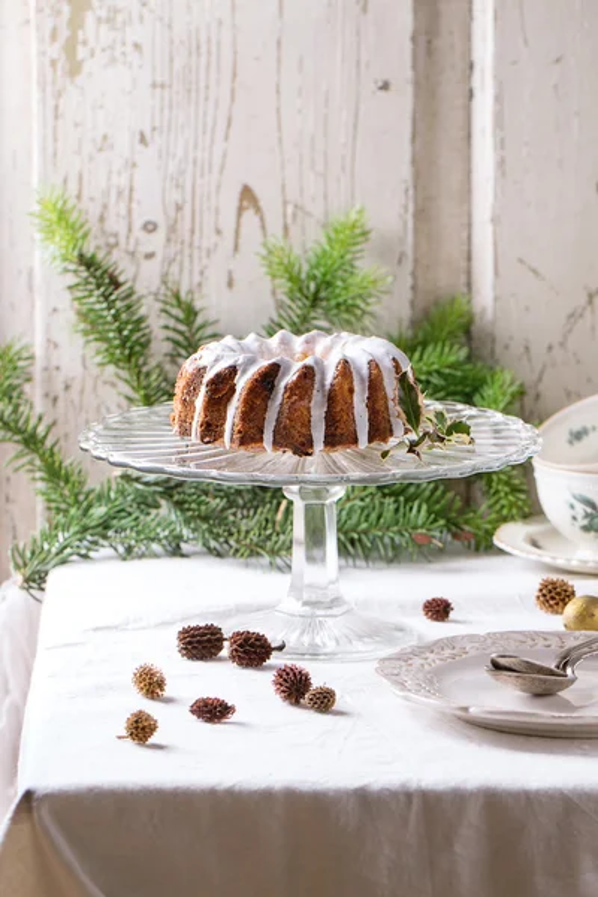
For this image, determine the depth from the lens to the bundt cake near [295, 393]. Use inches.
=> 52.3 in
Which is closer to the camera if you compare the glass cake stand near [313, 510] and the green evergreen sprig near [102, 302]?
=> The glass cake stand
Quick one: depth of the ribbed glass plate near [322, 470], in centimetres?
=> 133.0 cm
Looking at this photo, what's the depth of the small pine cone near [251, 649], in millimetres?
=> 1287 mm
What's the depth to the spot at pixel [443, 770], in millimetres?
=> 1127 mm
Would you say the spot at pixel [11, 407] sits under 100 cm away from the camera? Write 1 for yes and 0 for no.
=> 0
